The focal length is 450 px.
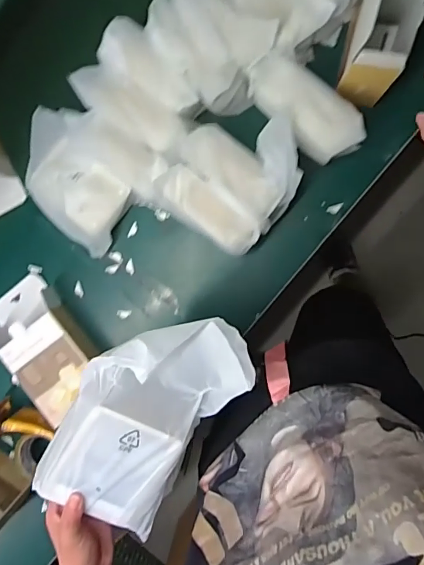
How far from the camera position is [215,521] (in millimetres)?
445

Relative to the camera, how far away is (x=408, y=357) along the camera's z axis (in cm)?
152.7

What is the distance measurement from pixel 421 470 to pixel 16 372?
0.62 meters

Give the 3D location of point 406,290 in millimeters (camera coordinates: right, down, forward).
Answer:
(619, 27, 1420)

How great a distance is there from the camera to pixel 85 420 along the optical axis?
44.9 centimetres

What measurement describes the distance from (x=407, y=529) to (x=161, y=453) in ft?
0.85

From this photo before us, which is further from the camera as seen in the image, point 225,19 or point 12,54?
point 12,54

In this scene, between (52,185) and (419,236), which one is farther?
(419,236)

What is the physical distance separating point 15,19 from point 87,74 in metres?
0.18

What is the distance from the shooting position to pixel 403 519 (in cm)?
28.5

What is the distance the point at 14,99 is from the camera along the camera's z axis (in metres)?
0.69

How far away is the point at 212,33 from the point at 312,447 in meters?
0.53

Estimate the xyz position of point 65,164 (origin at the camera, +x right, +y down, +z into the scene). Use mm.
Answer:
(-222, -179, 679)

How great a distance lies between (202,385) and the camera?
48.7cm

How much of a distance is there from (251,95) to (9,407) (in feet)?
2.21

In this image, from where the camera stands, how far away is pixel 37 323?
720 millimetres

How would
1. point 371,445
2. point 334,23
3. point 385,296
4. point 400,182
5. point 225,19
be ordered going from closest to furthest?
point 371,445, point 225,19, point 334,23, point 400,182, point 385,296

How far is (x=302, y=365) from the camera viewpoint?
0.70 metres

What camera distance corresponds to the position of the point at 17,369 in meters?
0.73

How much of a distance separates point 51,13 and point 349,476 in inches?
30.18

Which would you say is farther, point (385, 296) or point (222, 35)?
point (385, 296)

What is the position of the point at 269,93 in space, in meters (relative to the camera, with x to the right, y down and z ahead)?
(0.082, -0.272, 0.641)

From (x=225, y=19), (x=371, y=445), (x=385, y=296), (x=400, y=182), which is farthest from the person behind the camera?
(x=385, y=296)
